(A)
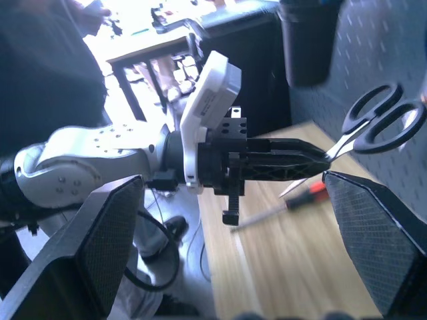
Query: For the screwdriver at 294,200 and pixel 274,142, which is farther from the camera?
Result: The screwdriver at 294,200
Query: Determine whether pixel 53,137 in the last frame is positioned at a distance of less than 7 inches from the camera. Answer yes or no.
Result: No
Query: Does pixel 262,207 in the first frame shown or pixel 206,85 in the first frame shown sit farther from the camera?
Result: Pixel 262,207 in the first frame shown
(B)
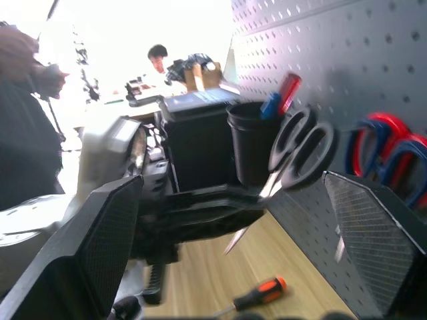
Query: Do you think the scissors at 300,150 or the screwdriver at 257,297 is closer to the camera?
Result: The scissors
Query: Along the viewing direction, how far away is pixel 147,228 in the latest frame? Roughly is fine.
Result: 7 inches
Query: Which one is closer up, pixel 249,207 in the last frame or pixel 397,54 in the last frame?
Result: Pixel 249,207 in the last frame
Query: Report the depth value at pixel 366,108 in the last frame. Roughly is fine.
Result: 10 inches
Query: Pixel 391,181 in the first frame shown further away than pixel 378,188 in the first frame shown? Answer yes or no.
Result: Yes
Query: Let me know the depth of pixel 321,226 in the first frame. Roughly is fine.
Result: 14 inches
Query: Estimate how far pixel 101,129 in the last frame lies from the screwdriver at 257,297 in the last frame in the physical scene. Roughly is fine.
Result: 14 inches
